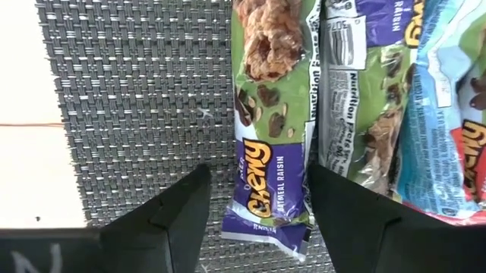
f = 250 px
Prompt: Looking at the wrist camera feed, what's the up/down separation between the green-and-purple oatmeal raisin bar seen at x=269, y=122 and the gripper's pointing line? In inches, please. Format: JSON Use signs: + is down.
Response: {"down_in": -1.2}

